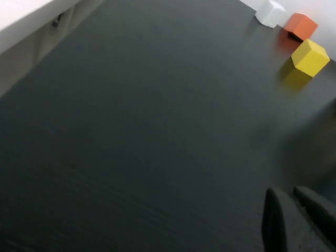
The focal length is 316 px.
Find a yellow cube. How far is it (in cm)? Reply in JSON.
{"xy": [309, 57], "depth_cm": 48.4}
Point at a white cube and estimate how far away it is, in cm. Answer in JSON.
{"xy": [271, 12], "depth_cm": 55.3}
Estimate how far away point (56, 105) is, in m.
0.209
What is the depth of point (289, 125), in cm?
35.0
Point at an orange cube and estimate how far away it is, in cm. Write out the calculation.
Pixel: (300, 25)
Edge pixels: (289, 18), (312, 33)
Size in pixels = √((312 - 289)² + (33 - 18)²) = 27 px
Actual size ≈ 5.0 cm
Distance = focal length × actual size / size in pixels = 316 × 5.0 / 27 = 58.5 cm
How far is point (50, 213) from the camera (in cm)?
15.9
